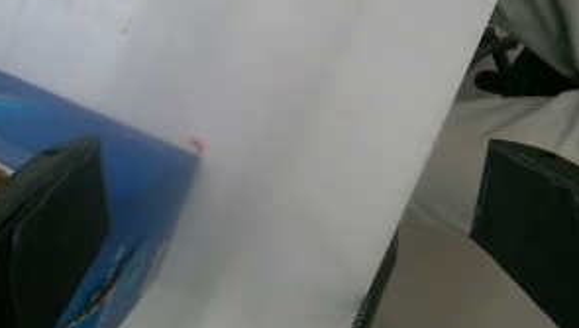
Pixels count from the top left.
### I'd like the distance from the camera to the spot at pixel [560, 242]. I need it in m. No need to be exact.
about 0.08 m

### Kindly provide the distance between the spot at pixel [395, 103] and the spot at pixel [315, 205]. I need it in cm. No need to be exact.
about 9 cm

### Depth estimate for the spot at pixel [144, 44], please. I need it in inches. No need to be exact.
about 11 in

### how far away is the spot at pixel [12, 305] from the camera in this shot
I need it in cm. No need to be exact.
about 6 cm

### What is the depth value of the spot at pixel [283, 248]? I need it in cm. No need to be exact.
about 30 cm

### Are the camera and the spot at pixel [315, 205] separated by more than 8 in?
yes

